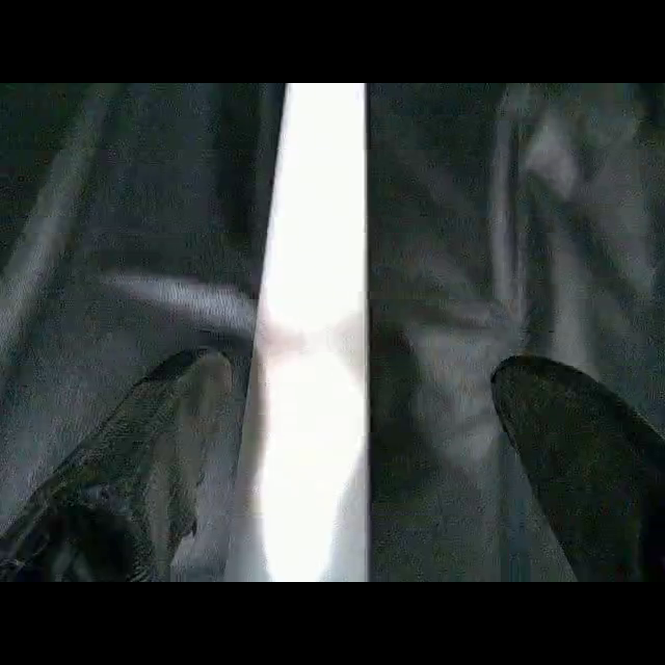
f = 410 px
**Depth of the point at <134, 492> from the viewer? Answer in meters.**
0.061 meters from the camera.

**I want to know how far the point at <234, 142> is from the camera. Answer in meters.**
I'd estimate 0.177 meters.

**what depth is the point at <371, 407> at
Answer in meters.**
The camera is 0.155 meters from the point at <371, 407>.

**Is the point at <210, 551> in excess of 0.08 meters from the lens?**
Yep

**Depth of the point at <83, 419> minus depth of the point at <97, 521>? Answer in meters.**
Around 0.078 meters, I think.

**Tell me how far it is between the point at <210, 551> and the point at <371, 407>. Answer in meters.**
Roughly 0.072 meters in a straight line.

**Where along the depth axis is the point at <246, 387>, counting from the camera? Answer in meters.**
The depth is 0.149 meters.

